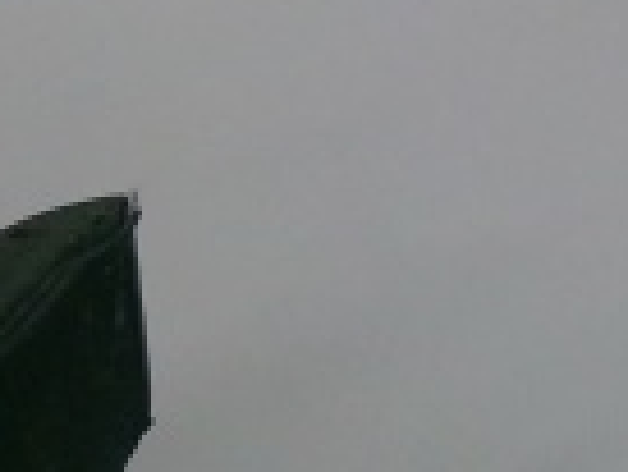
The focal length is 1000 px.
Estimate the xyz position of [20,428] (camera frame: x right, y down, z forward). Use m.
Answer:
(-0.021, 0.014, 0.078)

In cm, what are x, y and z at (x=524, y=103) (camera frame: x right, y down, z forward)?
(6.8, -4.3, 31.2)

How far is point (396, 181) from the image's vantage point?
292 mm

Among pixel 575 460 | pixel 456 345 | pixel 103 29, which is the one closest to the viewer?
pixel 575 460

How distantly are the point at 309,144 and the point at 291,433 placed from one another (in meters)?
0.103

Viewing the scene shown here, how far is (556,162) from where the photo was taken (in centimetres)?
29.1

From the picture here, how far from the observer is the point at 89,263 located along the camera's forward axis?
0.088 meters

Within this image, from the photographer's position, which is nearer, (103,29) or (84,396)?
(84,396)

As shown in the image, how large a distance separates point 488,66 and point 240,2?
9.8 centimetres

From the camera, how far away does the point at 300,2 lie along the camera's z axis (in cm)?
36.5

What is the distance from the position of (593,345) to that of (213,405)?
0.093 meters

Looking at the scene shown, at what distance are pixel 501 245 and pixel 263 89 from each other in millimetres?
103

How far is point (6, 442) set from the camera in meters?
0.076

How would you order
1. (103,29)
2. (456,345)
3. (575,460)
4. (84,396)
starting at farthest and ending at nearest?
1. (103,29)
2. (456,345)
3. (575,460)
4. (84,396)

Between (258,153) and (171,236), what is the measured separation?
0.040 m

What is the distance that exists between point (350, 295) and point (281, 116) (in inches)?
3.12

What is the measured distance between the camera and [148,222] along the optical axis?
290 millimetres

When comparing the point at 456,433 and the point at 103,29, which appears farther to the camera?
the point at 103,29

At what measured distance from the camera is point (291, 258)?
0.899 feet

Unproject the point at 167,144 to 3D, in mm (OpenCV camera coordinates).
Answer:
(-43, -28, 313)

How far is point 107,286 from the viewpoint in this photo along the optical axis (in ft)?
0.301

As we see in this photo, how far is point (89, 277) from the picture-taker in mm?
88
